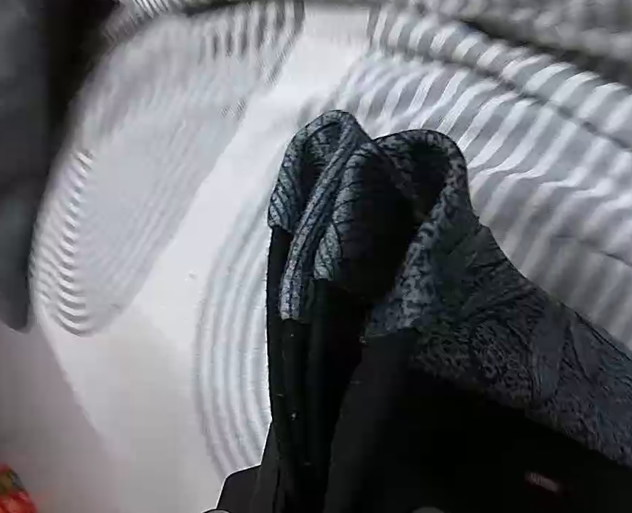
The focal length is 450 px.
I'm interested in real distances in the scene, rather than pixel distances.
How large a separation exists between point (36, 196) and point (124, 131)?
221 mm

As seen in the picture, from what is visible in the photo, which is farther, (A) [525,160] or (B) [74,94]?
(B) [74,94]

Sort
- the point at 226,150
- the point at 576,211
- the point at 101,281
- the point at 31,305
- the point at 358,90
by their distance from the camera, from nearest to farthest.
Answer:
1. the point at 576,211
2. the point at 358,90
3. the point at 226,150
4. the point at 101,281
5. the point at 31,305

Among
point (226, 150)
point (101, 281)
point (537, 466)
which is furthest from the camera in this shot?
point (101, 281)

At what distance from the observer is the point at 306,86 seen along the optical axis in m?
0.266

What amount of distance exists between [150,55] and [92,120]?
111 millimetres

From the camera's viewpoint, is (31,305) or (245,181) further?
(31,305)

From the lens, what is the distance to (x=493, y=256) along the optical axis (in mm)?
160

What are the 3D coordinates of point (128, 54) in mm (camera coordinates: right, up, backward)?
(-172, 195, -359)

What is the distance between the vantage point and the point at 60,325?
1.498 ft

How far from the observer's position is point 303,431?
85 mm

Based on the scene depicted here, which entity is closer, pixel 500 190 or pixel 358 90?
pixel 500 190

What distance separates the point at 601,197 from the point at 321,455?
170 millimetres

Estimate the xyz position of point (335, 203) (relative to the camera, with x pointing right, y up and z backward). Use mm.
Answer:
(4, 11, -88)

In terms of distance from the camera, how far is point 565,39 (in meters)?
0.160

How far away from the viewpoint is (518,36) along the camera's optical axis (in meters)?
0.181

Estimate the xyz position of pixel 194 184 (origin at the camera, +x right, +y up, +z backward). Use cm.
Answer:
(-8.8, 5.4, -31.3)

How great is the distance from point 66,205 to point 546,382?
0.477 meters

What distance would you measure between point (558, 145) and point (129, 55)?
0.360 metres

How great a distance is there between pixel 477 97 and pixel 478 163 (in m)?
0.035

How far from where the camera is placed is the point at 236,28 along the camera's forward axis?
0.965 ft

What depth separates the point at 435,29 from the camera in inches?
8.20

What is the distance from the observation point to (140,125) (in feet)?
1.167
